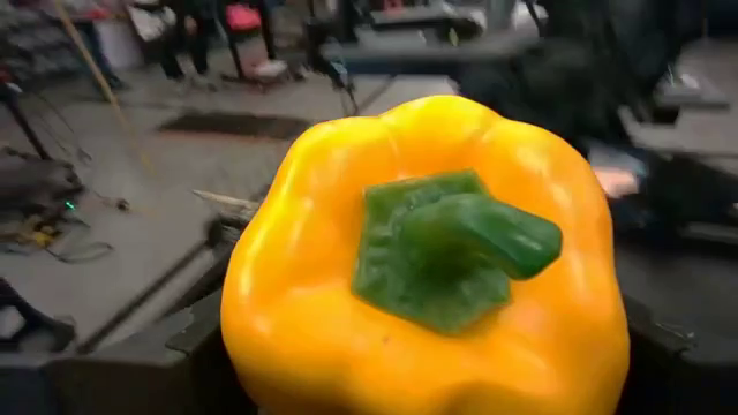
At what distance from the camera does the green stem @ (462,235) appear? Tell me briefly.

Close to 0.06m.

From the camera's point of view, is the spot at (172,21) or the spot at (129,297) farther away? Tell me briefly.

That's the spot at (172,21).

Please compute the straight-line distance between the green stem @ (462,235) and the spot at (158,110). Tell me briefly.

Somewhere around 4.56m.

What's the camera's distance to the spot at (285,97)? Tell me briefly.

It's 3.81m away.

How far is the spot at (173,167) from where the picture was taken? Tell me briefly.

2.75m from the camera.

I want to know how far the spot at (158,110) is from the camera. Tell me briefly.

The camera is 3.88m from the spot at (158,110).

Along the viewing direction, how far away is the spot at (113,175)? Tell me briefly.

I'd estimate 2.73m.

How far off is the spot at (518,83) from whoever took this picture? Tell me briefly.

Close to 0.28m.

